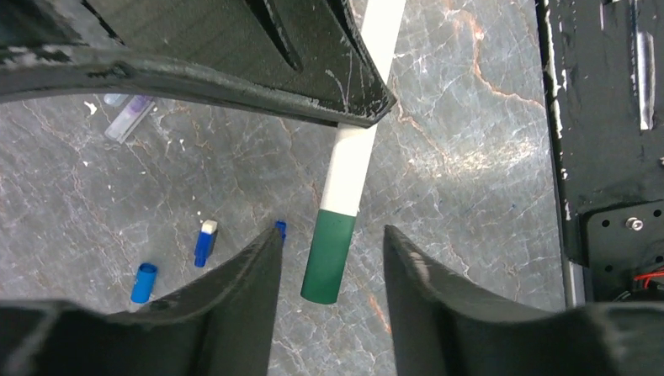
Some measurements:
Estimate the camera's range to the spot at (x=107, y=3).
Approx. 66 millimeters.
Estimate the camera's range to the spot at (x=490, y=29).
Approx. 268 millimeters.
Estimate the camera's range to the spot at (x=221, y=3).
Approx. 83 millimeters.
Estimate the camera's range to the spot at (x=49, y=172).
Approx. 302 millimeters.
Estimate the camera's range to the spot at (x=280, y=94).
Approx. 95 millimeters.
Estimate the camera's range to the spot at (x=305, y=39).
Approx. 99 millimeters.
